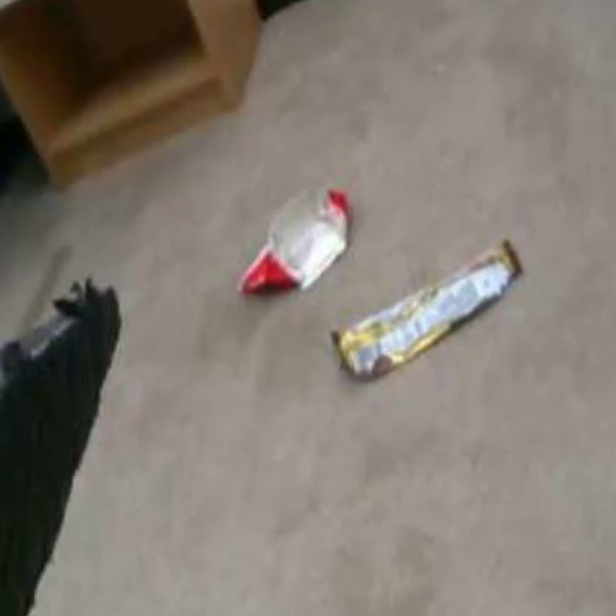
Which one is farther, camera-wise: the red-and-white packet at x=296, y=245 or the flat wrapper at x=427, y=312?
the red-and-white packet

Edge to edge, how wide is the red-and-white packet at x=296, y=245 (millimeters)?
about 85 mm

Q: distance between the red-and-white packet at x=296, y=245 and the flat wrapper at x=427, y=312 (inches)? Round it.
about 9 in

